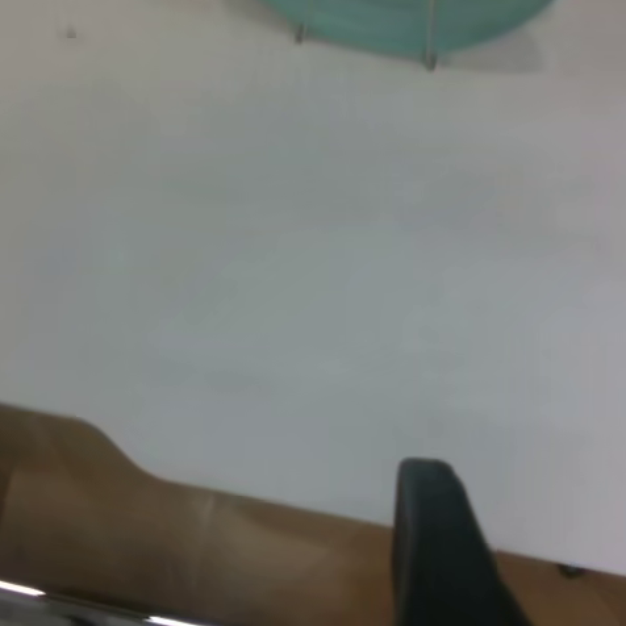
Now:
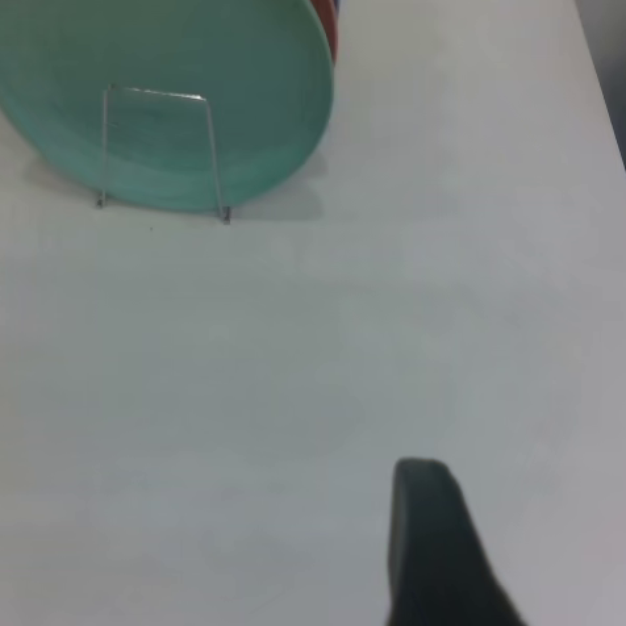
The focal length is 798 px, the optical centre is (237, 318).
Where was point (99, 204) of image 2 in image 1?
[298, 39]
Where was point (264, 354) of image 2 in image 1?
[452, 225]
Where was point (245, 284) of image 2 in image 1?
[442, 145]
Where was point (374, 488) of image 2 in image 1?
[545, 377]
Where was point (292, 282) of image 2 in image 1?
[494, 147]
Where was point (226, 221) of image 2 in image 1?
[431, 68]
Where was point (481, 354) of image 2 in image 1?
out of view
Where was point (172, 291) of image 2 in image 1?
[364, 146]
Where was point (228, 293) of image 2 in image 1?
[422, 154]
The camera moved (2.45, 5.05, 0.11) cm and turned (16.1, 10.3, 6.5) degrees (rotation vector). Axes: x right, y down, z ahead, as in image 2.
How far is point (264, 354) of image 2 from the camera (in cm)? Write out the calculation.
Match in image 1: (452, 225)
Lens distortion: small
Without the rotation = (452, 225) rotated by (-16.1, -10.3, -6.5) degrees = (305, 435)
Shift in y = 435 - 354 = 81 px
Pixels from centre = 435 - 318 = 117 px
Depth = (focal length · move down - pixels from centre · move ahead) / shift = (798 · 5.05 - 117 · 0.11) / 81 = (4029.9 - 12.87) / 81 = 4017.03 / 81 = 49.6 cm
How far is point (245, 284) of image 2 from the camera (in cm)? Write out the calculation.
Match in image 1: (442, 145)
Lens distortion: small
Without the rotation = (442, 145) rotated by (-16.1, -10.3, -6.5) degrees = (284, 361)
Shift in y = 361 - 284 = 77 px
Pixels from centre = 361 - 318 = 43 px
Depth = (focal length · move down - pixels from centre · move ahead) / shift = (798 · 5.05 - 43 · 0.11) / 77 = (4029.9 - 4.73) / 77 = 4025.17 / 77 = 52.3 cm
